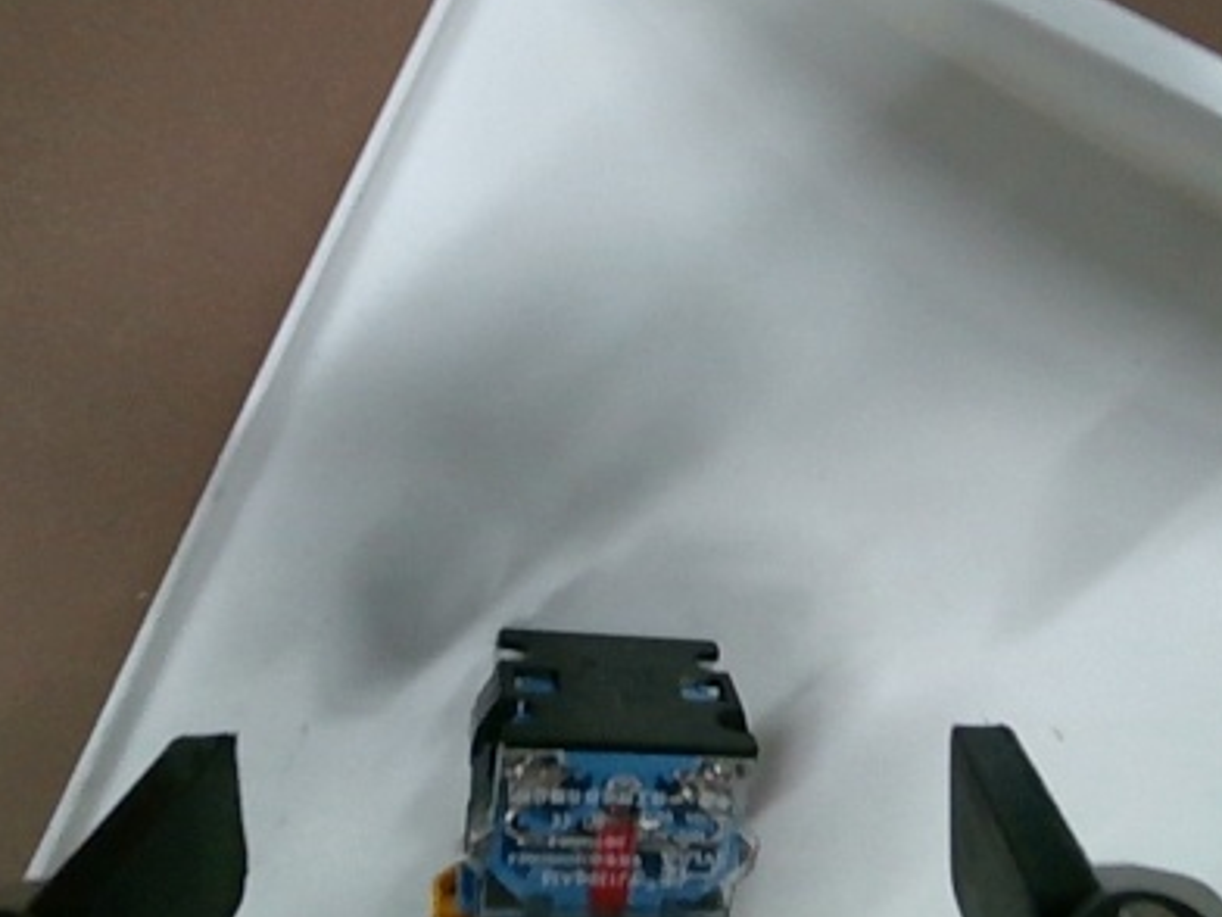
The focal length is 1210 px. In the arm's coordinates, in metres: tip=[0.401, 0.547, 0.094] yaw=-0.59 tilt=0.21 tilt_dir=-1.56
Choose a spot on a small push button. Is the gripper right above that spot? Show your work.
Small push button: at (609, 803)
Where the gripper would land: (595, 749)
Gap right in the picture ≈ 0.001 m
Gap up in the picture ≈ 0.000 m
Picture right, in the arm's axes = (cos(yaw), sin(yaw)) = (cos(-0.59), sin(-0.59)) = (0.831, -0.556)
Picture up, in the arm's axes = (-sin(yaw), cos(yaw)) = (0.556, 0.831)
Move = gap right × picture right + gap up × picture up = 0.001 × (0.831, -0.556) + 0.000 × (0.556, 0.831) = (0.001, -0.001) m
Goal = tip + move = (0.401, 0.547) + (0.001, -0.001) = (0.402, 0.546) m
Length of the move = √(0.001² + (-0.001)²) = 0.001 m
Lined up (within 0.02 m)? 0.001 < 0.02, so yes
